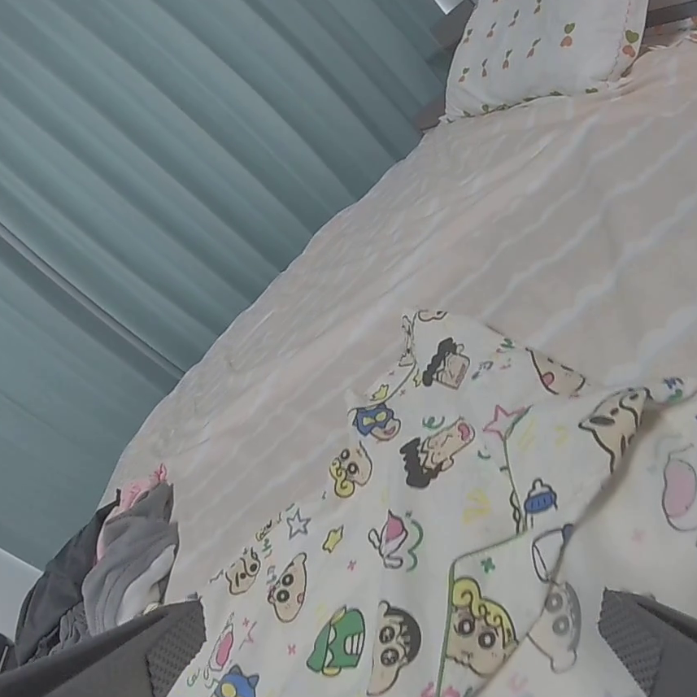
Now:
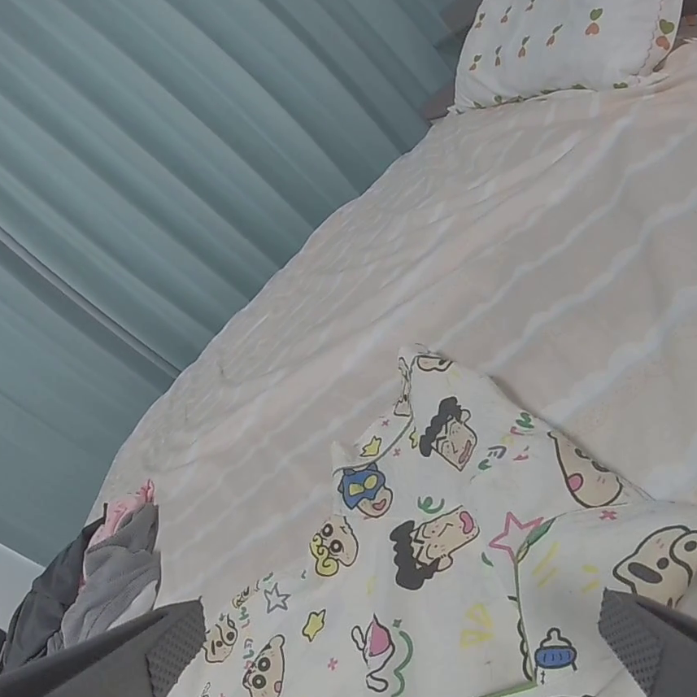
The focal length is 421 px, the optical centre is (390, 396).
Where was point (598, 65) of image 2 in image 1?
[571, 73]
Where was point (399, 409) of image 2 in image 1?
[403, 361]
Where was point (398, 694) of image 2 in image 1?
[412, 568]
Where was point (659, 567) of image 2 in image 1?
[612, 414]
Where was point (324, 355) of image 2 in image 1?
[332, 331]
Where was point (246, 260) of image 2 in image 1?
[247, 264]
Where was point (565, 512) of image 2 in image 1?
[541, 400]
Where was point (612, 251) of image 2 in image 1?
[578, 222]
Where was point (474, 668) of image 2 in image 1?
[475, 536]
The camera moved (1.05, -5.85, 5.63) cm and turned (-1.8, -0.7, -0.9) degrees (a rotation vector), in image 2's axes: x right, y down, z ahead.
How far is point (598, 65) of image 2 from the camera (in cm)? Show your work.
Same point in image 1: (571, 73)
Lens distortion: too large to triangulate
Depth ≈ 44.9 cm
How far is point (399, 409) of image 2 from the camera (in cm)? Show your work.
Same point in image 1: (403, 361)
Lens distortion: small
Without the rotation = (403, 361) rotated by (1.8, 0.7, 0.9) degrees = (409, 348)
Disparity in y = 348 - 409 = -61 px
Pixels from centre = 348 - 396 = -48 px
Depth = (focal length × move down - pixels from centre × move ahead) / disparity = (421 × (-5.85) - (-48) × 5.63) / (-61) = (-2462.85 - (-270.24)) / (-61) = -2192.61 / (-61) = 35.9 cm
